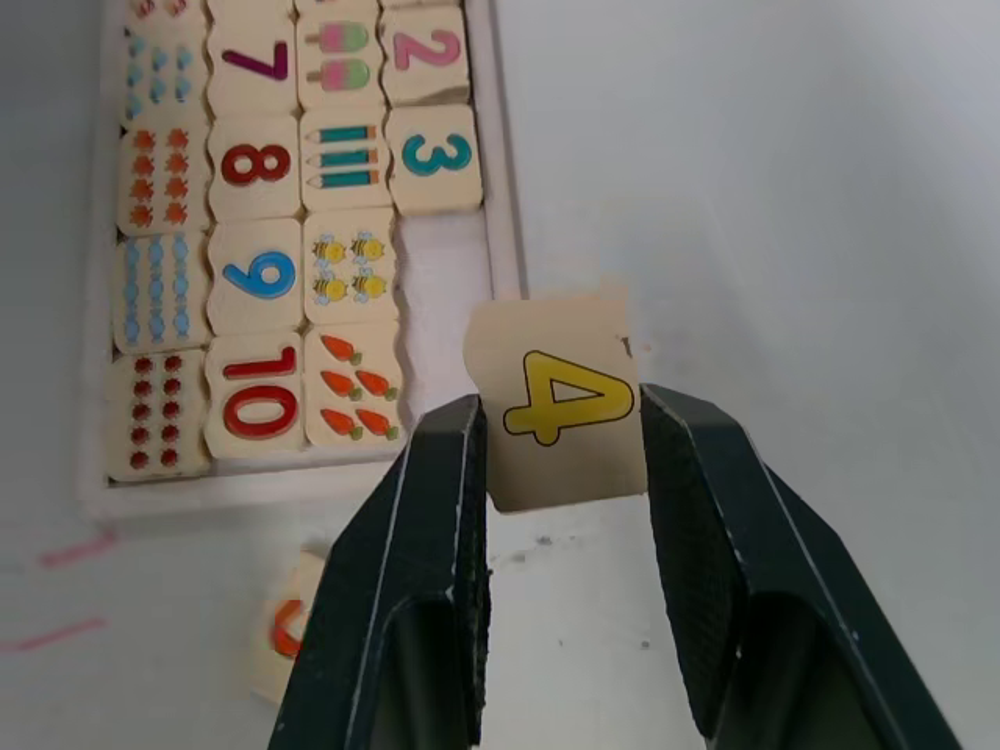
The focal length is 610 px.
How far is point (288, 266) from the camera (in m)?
0.182
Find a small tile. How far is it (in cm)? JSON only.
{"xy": [255, 257], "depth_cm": 18.2}
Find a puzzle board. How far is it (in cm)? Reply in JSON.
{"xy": [235, 155], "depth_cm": 18.8}
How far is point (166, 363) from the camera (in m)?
0.174
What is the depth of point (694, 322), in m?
0.186
